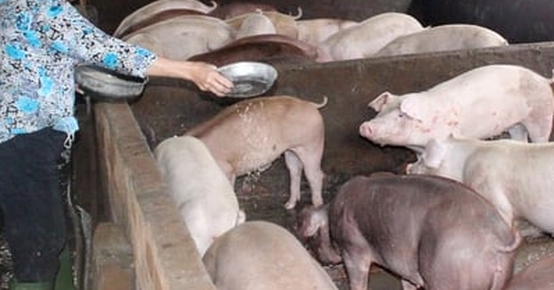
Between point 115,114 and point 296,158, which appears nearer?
point 115,114

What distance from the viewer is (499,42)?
5.06 meters

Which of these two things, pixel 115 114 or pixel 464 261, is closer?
pixel 464 261

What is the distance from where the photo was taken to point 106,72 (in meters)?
3.18

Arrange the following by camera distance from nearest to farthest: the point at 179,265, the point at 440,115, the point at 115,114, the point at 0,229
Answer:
the point at 179,265 < the point at 115,114 < the point at 440,115 < the point at 0,229

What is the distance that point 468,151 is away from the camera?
3.58 m

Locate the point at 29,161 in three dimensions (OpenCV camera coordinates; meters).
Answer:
(-0.96, 0.06, 2.93)

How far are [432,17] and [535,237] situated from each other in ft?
13.5

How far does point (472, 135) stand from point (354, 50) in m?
1.83

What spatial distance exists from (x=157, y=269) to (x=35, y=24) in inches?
44.0

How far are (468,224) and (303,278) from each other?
0.78 m

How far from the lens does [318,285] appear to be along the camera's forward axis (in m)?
2.14

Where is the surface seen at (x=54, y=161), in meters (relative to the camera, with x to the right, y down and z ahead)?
(-0.89, 0.07, 2.99)

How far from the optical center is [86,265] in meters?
4.13

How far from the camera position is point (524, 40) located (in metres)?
6.30

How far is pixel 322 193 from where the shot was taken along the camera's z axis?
441cm

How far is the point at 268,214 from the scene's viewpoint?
4334mm

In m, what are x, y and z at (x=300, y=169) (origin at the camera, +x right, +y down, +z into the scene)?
(0.14, 0.15, 4.43)

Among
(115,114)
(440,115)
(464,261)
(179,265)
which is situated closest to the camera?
(179,265)

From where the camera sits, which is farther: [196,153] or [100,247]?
[196,153]

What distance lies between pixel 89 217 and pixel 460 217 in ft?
9.07

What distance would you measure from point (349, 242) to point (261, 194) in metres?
1.29

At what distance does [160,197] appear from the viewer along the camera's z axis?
237 cm
